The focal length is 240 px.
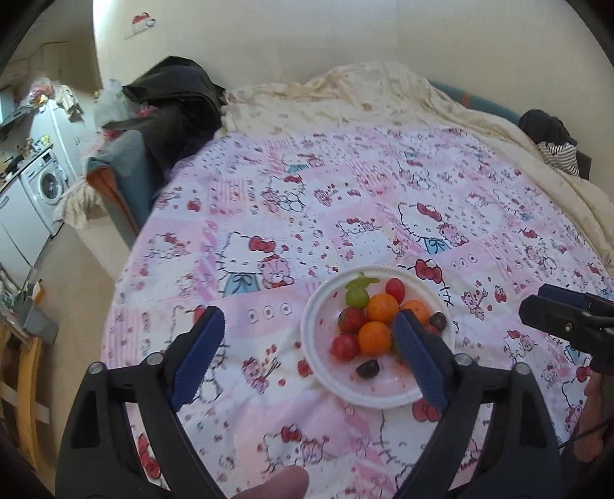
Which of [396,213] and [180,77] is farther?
[180,77]

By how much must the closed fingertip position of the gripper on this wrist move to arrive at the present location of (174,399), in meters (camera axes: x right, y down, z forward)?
(-0.042, 0.013, -0.077)

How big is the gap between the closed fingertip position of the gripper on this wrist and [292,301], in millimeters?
177

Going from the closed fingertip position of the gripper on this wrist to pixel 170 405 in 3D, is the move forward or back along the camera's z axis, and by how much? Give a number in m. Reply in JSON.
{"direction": "back", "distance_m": 0.081}

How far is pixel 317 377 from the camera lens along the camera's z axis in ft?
0.732

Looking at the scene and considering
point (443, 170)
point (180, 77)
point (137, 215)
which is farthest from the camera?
point (180, 77)

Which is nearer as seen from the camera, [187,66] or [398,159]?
[398,159]

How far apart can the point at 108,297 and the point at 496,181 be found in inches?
58.42

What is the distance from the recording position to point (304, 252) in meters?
0.369

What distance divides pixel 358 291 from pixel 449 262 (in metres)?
0.167

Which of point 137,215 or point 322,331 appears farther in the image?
point 137,215

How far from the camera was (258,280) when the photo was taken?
0.315 m

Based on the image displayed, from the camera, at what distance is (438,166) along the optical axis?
0.560m

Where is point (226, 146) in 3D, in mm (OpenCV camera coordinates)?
(-233, -285, 602)

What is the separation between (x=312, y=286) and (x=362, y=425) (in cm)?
19.2

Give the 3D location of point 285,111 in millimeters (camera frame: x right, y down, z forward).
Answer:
(-110, -647, 998)

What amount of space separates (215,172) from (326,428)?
526 mm

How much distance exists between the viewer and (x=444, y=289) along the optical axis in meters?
0.309

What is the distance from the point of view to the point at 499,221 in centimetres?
39.0

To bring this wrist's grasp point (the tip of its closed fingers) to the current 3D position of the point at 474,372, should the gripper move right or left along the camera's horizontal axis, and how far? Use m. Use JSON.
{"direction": "right", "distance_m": 0.057}

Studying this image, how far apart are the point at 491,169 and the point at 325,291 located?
69.8 cm

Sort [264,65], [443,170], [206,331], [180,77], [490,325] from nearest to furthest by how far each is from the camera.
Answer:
[206,331]
[490,325]
[443,170]
[180,77]
[264,65]

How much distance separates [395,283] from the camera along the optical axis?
30.6cm

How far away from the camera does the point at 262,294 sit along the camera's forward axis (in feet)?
1.005

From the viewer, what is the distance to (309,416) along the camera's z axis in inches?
7.99

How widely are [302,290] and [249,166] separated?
1.310 ft

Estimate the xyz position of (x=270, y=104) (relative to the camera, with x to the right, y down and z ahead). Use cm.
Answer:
(-20.1, -74.5, 106.9)
